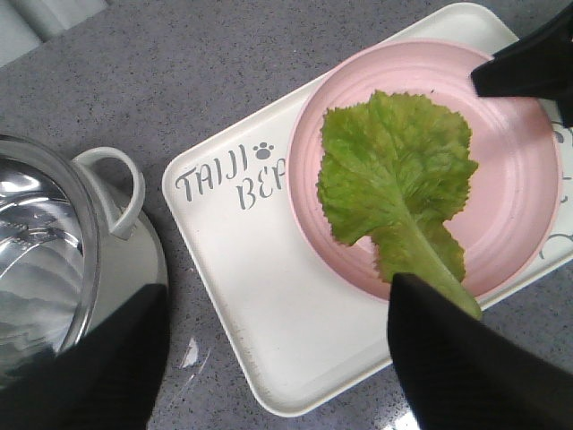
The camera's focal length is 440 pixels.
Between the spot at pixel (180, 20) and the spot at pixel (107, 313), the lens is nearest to the spot at pixel (107, 313).
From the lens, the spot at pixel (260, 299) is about 398 mm away.
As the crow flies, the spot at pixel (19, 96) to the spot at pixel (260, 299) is 394 mm.
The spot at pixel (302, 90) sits 456 mm from the camera.
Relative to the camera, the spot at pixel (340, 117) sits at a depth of 349 mm.
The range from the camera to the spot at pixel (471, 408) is 75 mm.
